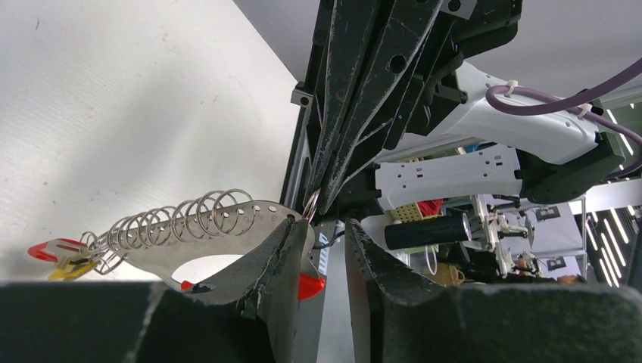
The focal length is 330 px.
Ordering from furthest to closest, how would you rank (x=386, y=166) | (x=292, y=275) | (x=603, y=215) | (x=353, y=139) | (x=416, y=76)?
(x=603, y=215), (x=386, y=166), (x=416, y=76), (x=353, y=139), (x=292, y=275)

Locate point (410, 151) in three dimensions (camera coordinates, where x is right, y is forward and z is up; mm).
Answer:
(218, 845, 84)

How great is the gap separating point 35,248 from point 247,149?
284 mm

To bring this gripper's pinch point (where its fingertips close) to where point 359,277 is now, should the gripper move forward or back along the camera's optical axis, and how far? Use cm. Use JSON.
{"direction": "back", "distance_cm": 6.6}

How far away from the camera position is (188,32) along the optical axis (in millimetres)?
439

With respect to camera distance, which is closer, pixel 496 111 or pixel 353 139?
pixel 353 139

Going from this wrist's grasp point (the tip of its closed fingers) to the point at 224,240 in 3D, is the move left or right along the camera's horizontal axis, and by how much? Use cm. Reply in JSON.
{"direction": "left", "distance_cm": 5.3}

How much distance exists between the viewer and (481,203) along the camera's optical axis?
9.376 feet

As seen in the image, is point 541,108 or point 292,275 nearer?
point 292,275

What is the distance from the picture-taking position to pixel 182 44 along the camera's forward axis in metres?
0.426

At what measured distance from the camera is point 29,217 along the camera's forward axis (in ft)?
0.830

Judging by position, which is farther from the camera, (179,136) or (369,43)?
(179,136)

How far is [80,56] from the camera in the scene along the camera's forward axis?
31.4cm

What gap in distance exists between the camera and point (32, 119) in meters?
0.269

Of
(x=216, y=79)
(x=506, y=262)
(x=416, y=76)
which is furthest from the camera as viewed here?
(x=506, y=262)

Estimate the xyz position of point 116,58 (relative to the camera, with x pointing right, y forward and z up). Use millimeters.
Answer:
(-221, 344, 133)

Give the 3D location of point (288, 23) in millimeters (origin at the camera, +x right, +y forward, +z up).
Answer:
(-66, 584, 288)

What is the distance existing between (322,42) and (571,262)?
467.3 cm

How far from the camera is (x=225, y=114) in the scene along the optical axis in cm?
46.5

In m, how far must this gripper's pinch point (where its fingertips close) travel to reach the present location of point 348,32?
0.096

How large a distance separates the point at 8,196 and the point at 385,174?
431 mm

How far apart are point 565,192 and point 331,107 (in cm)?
40.3

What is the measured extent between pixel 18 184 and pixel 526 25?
0.719m

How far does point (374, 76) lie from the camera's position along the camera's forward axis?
16.3 cm

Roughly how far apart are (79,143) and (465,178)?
0.454m

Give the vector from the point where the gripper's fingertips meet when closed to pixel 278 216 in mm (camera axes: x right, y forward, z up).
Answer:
(-22, 14, 2)

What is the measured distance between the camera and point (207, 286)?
0.071 meters
